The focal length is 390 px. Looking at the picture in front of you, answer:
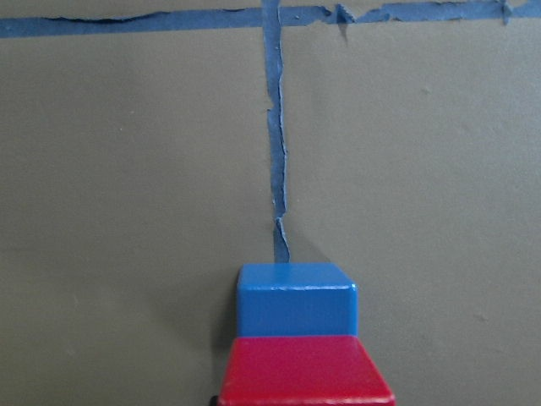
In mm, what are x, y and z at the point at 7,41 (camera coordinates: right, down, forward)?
(-136, -85, 202)

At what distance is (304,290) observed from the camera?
0.537ft

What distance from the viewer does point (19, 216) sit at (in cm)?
20.5

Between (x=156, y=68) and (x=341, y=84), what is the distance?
0.319 feet

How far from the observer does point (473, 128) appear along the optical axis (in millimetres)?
213

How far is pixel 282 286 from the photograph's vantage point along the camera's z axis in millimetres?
165

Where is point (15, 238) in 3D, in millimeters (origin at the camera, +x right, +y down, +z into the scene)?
(-134, 18, 206)

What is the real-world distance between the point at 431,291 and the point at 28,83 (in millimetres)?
241

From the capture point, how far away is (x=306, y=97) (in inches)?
8.22

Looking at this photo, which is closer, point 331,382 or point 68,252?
point 331,382

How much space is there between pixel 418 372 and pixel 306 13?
204mm

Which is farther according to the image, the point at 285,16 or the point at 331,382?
the point at 285,16

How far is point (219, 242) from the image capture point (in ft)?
0.689

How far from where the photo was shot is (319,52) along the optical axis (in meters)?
0.208

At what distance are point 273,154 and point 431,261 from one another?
0.104m

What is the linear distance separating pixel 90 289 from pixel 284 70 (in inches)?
6.09

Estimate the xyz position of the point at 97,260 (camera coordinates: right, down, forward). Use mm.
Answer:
(-92, 29, 208)

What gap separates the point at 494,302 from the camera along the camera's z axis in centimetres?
21.7

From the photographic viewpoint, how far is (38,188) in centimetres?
20.5

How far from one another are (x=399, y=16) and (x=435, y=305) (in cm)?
15.8
